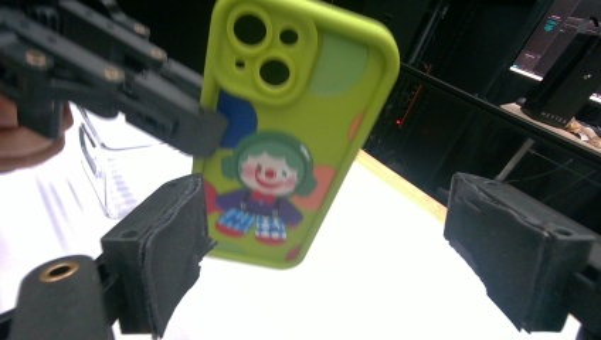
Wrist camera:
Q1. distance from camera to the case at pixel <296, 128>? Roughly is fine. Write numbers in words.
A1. fourteen centimetres

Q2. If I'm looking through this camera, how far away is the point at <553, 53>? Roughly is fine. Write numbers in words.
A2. one hundred twenty-six centimetres

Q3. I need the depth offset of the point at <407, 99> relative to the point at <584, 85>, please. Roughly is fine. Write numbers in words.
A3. ninety-six centimetres

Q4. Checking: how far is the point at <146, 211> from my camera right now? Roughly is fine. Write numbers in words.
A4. six centimetres

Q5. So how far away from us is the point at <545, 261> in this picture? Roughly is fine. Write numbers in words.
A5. seven centimetres

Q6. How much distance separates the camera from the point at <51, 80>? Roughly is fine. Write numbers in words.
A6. eleven centimetres

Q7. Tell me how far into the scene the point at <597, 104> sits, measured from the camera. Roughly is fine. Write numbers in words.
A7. one hundred twenty-two centimetres

